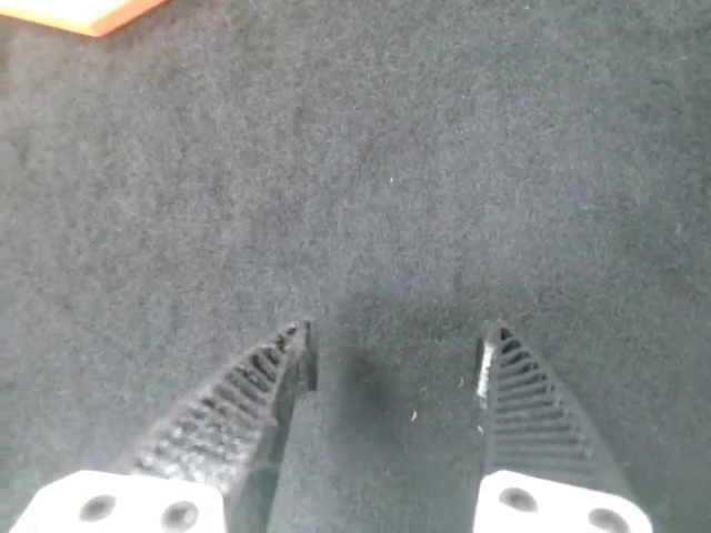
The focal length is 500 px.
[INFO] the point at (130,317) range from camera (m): 0.136
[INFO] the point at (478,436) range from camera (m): 0.132
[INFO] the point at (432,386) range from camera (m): 0.133
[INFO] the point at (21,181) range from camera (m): 0.141
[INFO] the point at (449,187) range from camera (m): 0.134
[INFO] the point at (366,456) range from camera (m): 0.133
